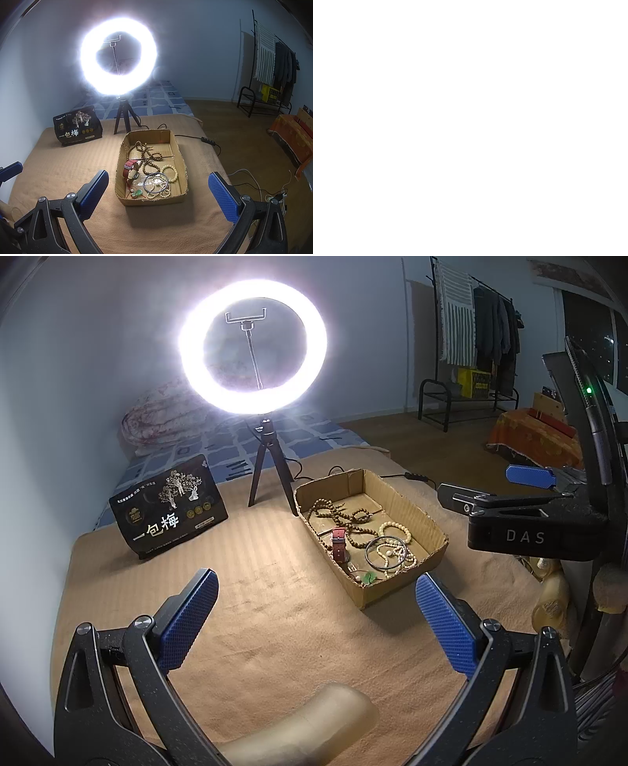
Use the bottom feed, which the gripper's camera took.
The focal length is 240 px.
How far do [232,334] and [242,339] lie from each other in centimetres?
2.0

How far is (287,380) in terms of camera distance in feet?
1.33

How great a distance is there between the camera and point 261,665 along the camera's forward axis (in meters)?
0.26

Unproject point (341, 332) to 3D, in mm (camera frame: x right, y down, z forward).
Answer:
(206, -1309, 1515)

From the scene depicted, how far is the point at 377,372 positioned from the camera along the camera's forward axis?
71.08 inches

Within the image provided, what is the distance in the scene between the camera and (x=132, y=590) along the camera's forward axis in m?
0.35

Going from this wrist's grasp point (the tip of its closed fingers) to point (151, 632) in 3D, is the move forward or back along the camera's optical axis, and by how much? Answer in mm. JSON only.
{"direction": "back", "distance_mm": 70}

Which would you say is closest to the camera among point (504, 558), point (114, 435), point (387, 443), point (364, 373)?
point (504, 558)

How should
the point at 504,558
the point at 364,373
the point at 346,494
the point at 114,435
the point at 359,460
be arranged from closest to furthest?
the point at 504,558 < the point at 346,494 < the point at 359,460 < the point at 114,435 < the point at 364,373

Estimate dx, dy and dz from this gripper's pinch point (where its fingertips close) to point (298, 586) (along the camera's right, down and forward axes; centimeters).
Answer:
(-2.4, 9.5, 23.3)

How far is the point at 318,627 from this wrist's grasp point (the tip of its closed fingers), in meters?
0.22

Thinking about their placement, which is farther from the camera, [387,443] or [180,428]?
[387,443]

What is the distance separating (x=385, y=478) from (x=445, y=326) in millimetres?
1692

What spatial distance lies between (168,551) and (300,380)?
439 millimetres

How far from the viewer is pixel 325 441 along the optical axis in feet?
2.72

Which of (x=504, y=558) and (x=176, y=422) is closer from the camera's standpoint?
(x=504, y=558)

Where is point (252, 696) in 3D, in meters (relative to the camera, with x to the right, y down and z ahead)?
(-0.078, 0.244, 0.224)

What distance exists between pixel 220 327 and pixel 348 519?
432 millimetres

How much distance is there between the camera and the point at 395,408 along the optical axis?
2063mm

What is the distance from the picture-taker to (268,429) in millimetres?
460

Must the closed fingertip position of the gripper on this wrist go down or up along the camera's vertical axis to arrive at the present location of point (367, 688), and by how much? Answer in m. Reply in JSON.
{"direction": "down", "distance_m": 0.192}

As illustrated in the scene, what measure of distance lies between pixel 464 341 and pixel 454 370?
0.53 metres

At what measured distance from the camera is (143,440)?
0.93 m

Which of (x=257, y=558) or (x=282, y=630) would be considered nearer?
(x=282, y=630)

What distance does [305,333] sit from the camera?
13.86 inches

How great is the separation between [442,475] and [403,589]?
1072mm

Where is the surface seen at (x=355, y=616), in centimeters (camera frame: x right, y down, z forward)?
(5.8, 16.1, 31.2)
